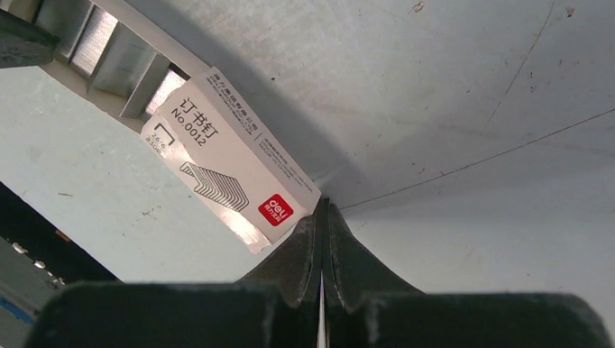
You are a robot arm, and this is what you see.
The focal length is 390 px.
Can you tell how far the spot at (93, 270) is from the camera (m)?
Answer:
Roughly 0.229 m.
What depth does the camera see the spot at (522, 41) at (m)?
Answer:
Roughly 0.100 m.
Which is the more distant of the spot at (542, 126) and the spot at (269, 259)?
Answer:
The spot at (542, 126).
Could you check which is nearer to the camera, the spot at (105, 266) or the spot at (544, 110)?
Answer:
The spot at (544, 110).
How much distance lies between the spot at (531, 265) and the spot at (522, 41), point to point (m)?
Answer:
Roughly 0.091 m.
